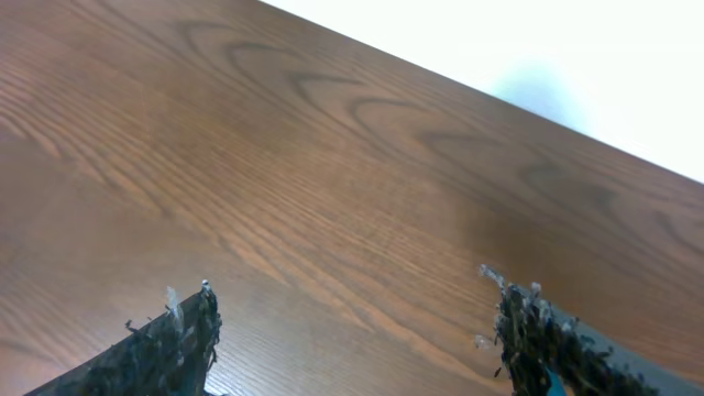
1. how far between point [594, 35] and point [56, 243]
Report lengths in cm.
It's about 64.0 centimeters.
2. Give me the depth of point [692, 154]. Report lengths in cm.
Roughly 42.5 centimeters.
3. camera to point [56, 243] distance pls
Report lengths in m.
Approximately 0.418 meters.
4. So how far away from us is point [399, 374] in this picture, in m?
That's 0.371 meters.
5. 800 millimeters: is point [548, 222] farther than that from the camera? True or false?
false
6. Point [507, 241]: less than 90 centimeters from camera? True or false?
true
